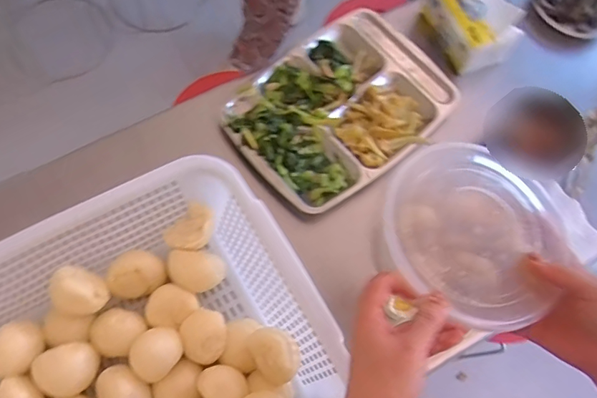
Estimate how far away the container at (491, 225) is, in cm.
39.3
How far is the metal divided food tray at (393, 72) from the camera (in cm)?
70.7
